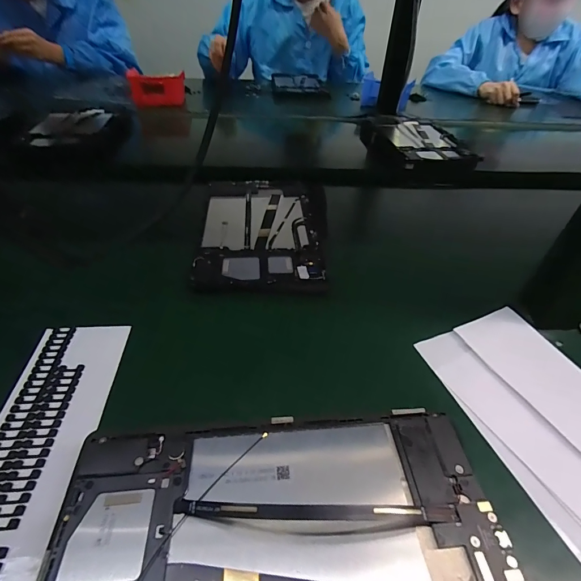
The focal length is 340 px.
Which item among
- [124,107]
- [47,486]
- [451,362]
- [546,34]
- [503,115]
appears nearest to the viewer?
[47,486]

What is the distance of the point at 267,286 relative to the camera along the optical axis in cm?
36.7

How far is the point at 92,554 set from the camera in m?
0.178

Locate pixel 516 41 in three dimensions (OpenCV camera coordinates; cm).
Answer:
(72.1, -79.6, 109.1)

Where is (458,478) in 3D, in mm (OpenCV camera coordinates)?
(102, 114, 207)

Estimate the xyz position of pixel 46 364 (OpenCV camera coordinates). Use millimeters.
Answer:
(-205, 63, 287)

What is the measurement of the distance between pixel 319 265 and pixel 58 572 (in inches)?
12.52

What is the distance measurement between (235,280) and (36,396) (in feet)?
0.642

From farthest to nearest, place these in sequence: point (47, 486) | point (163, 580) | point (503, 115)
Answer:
point (503, 115), point (47, 486), point (163, 580)

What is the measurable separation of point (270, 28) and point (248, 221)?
96.1 centimetres

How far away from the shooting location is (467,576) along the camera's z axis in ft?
0.574

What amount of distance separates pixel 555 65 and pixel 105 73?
1403mm

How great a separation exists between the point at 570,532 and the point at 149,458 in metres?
0.265

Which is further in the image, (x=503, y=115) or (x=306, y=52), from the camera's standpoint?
(x=306, y=52)

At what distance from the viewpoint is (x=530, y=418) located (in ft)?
0.868

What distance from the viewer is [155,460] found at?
21.0 cm

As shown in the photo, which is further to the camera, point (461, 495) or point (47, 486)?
point (47, 486)

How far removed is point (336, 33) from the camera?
1.062 meters

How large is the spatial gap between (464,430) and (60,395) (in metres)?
0.316

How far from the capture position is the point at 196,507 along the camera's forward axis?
0.618ft

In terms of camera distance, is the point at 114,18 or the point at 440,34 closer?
the point at 114,18

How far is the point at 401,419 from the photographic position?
23.4 cm

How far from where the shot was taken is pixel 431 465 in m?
0.213
